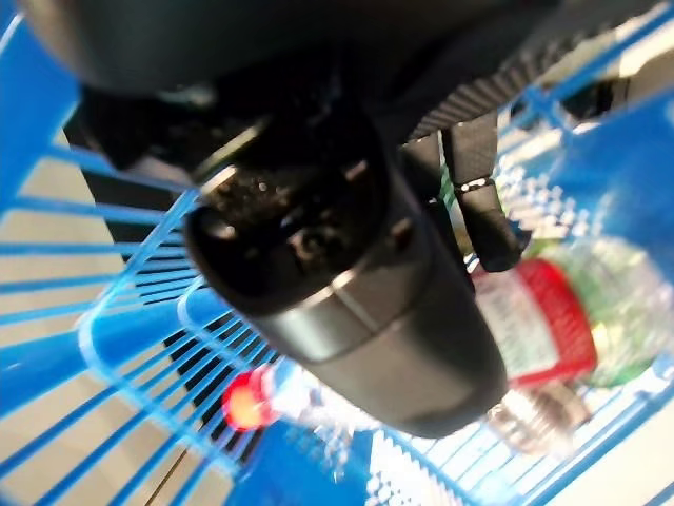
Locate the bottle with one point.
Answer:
(553, 322)

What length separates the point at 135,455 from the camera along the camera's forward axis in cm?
54.7
